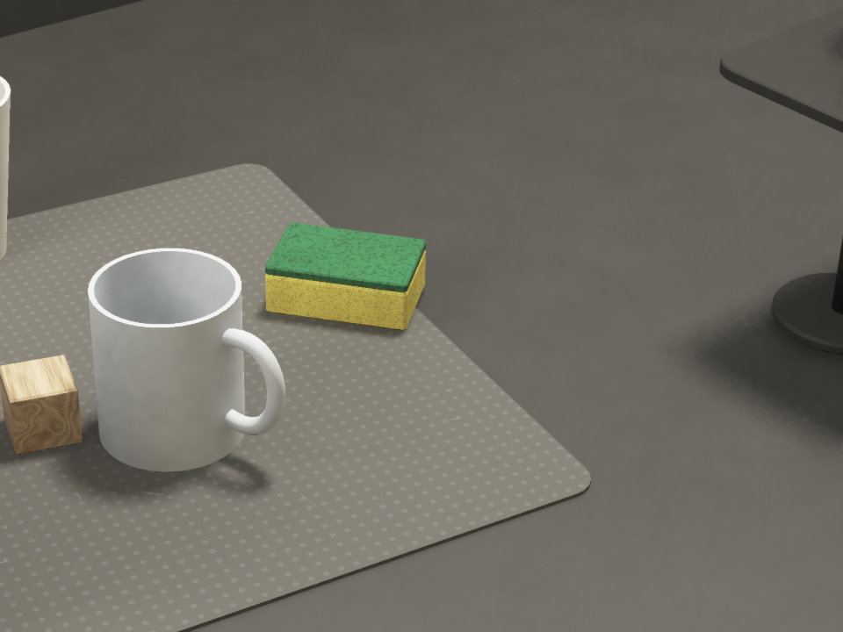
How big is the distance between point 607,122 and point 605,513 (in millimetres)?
478

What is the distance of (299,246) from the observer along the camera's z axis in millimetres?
1245

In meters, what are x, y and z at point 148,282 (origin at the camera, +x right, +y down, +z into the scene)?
(-0.155, -0.019, 1.124)

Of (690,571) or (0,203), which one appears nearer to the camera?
(690,571)

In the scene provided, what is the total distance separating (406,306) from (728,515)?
25.1 cm

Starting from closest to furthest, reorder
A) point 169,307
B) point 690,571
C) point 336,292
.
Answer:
point 690,571, point 169,307, point 336,292

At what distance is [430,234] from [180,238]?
0.168 metres

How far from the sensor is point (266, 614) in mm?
1004

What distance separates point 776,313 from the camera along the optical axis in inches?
49.10

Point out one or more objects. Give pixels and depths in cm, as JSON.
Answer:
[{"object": "sponge", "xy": [345, 276], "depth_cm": 121.6}]

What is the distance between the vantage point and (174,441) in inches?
42.88

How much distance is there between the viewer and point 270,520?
3.493 feet

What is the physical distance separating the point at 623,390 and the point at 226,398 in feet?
0.805

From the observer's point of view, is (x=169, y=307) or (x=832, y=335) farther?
(x=832, y=335)

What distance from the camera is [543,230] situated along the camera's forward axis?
52.89 inches

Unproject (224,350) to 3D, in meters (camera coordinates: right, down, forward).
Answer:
(-0.107, 0.019, 1.077)

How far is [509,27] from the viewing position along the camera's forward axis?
162.7 cm

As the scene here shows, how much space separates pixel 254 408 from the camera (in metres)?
1.153
